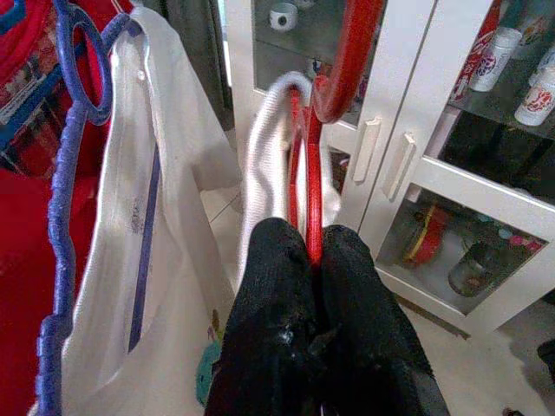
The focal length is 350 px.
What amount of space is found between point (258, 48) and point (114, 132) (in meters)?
0.609

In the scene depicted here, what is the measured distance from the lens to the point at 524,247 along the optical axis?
62.9 centimetres

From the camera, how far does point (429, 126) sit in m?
0.561

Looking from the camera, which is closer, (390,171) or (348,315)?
(348,315)

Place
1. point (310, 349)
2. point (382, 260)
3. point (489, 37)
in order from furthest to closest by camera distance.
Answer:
point (382, 260), point (489, 37), point (310, 349)

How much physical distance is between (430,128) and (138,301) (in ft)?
1.692

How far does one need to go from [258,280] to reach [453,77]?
1.758ft

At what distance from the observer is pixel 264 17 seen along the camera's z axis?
67.1cm

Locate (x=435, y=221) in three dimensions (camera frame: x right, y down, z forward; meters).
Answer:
(0.340, 0.037, 0.761)

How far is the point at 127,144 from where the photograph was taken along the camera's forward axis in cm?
20.6

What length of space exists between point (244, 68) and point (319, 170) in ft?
2.291

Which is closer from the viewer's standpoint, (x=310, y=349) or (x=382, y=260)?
(x=310, y=349)

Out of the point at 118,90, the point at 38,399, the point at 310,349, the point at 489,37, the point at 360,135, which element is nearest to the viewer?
the point at 310,349

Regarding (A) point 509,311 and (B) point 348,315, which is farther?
(A) point 509,311

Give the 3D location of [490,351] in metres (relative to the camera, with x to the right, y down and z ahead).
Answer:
(0.530, 0.369, 0.880)

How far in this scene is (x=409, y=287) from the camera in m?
0.897

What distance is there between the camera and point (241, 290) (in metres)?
0.071

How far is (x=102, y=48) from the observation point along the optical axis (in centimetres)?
18.3

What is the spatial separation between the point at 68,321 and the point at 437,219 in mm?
761

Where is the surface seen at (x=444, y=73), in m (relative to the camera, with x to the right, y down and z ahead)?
(0.236, -0.187, 0.500)

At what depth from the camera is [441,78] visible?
1.659ft

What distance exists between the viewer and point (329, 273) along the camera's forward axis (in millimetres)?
77

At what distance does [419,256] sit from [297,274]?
86.6 centimetres
